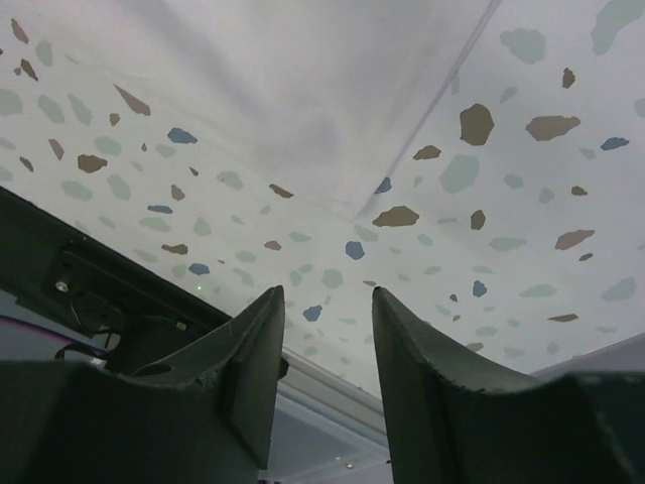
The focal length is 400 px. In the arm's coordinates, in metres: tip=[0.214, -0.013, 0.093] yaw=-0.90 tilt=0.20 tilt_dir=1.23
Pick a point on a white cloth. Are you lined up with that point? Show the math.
White cloth: at (312, 91)
Spot straight below the gripper: (345, 174)
Error right in the image ≈ -0.017 m
Error up in the image ≈ 0.045 m
Image right, in the arm's axes = (cos(yaw), sin(yaw)) = (cos(-0.90), sin(-0.90)) = (0.622, -0.783)
Image up, in the arm's axes = (-sin(yaw), cos(yaw)) = (0.783, 0.622)
Move = error right * image right + error up * image up = -0.017 * (0.622, -0.783) + 0.045 * (0.783, 0.622) = (0.025, 0.041) m
Goal = tip + move = (0.214, -0.013) + (0.025, 0.041) = (0.239, 0.028) m
Distance to move = sqrt(0.025^2 + 0.041^2) = 0.048 m
Lined up (within 0.02 m)? 0.048 >= 0.02, so no
